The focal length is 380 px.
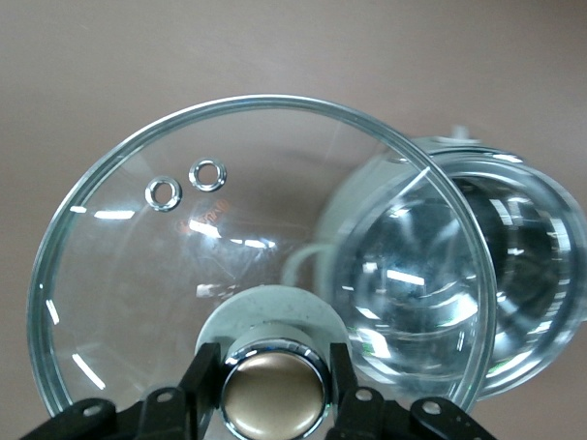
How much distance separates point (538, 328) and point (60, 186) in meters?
0.547

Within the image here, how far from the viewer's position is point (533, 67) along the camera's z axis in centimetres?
40.8

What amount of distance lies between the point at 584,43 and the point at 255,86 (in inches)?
14.20

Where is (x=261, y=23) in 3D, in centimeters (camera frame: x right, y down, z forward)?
(-3.4, -21.0, 39.9)

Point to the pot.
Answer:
[498,274]

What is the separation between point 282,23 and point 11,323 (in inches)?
19.86

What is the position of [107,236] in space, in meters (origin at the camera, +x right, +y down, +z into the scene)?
(-0.100, 0.009, 0.202)

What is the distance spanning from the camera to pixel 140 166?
0.649 ft

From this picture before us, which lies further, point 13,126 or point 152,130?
point 13,126

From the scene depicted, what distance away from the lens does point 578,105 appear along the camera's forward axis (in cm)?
41.8

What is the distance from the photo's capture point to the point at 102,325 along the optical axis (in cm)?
21.4

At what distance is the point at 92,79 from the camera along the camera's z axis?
0.414 m

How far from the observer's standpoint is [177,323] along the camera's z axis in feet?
0.722

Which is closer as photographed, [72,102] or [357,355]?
[357,355]

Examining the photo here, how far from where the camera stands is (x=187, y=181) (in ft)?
0.747

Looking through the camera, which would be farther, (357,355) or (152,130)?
(357,355)

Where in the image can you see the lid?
(227, 247)

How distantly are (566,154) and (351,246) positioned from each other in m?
0.336

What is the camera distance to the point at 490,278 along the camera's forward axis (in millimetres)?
198
